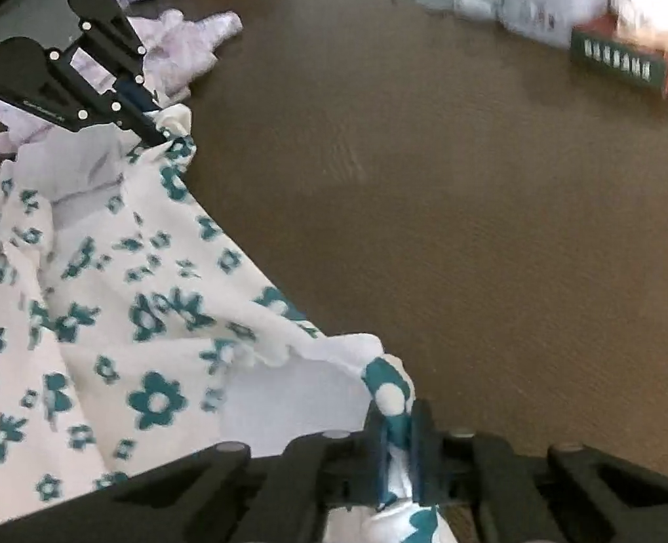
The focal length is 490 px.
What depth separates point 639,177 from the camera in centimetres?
26.7

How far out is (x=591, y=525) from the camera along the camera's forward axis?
2.32 inches

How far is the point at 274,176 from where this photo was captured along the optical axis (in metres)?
0.320

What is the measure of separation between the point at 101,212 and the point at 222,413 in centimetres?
20.2

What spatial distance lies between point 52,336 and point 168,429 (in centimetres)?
9.0

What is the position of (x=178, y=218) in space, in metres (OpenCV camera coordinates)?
(-0.098, -0.033, 0.294)

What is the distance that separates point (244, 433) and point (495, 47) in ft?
1.345

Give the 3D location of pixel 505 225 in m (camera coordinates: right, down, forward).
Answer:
(0.093, -0.026, 0.256)

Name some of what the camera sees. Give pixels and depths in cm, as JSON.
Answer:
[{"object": "crumpled lilac garment", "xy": [185, 40], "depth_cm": 49.2}]

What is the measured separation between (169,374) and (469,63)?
1.168 feet

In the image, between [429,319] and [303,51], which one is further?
[303,51]

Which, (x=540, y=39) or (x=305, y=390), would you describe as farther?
(x=540, y=39)

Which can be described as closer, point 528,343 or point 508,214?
point 528,343

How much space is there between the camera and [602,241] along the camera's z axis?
0.237 metres

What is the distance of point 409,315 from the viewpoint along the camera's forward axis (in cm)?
22.7

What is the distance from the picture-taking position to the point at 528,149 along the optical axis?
0.300m

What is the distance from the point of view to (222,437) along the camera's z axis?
0.198m

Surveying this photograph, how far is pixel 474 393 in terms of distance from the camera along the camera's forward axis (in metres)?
0.194
